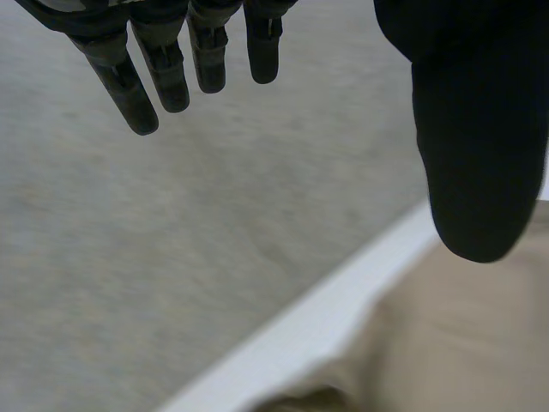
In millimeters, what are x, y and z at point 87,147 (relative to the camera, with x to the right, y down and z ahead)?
(-310, -102, 554)

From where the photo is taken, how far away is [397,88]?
75.0 centimetres

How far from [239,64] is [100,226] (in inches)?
15.22

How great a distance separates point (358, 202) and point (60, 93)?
575mm

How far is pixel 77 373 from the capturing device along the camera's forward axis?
526mm

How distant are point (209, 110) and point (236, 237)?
23.9 centimetres

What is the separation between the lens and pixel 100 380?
535mm

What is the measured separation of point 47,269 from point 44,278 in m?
0.01

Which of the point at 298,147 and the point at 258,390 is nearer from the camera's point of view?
the point at 258,390

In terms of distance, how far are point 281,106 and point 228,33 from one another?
0.557 ft

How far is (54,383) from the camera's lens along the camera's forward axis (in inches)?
20.30

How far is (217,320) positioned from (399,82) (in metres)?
0.63

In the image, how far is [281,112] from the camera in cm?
66.2

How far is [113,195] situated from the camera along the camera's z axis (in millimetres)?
560

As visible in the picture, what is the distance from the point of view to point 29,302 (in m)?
0.51

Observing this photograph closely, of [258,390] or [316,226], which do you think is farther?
[316,226]

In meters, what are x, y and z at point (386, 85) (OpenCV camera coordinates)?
(0.246, -0.273, 0.742)

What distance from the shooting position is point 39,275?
1.703ft

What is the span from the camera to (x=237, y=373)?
0.54 m

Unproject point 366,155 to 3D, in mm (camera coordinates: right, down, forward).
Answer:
(194, -112, 713)
